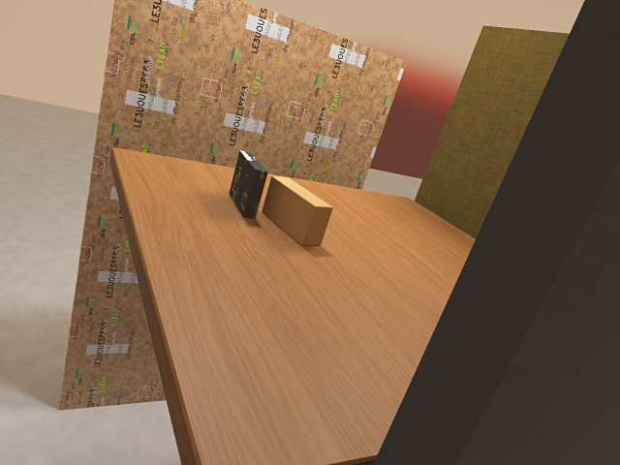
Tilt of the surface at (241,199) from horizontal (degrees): 89
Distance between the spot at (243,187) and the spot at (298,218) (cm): 11
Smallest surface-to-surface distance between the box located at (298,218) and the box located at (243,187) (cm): 2
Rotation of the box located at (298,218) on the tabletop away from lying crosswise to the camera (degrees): 54
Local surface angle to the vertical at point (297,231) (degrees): 0
